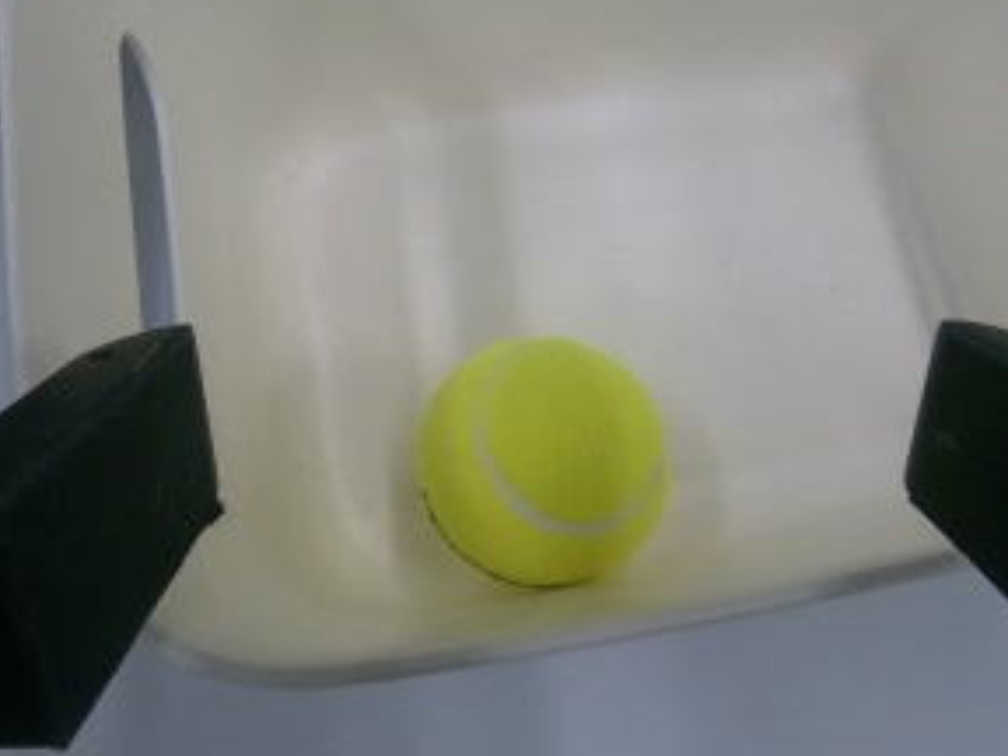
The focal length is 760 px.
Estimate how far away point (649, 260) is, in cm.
26.5
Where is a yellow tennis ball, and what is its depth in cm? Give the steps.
Pixel: (544, 460)
Edge pixels: (418, 462), (666, 462)
Size in the image = 666 − 418 = 248 px
Physical size ≈ 6.9 cm
Distance = focal length × physical size / size in the image = 760 × 6.9 / 248 = 21.1 cm
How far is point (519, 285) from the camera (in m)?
0.259
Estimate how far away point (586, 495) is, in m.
0.202
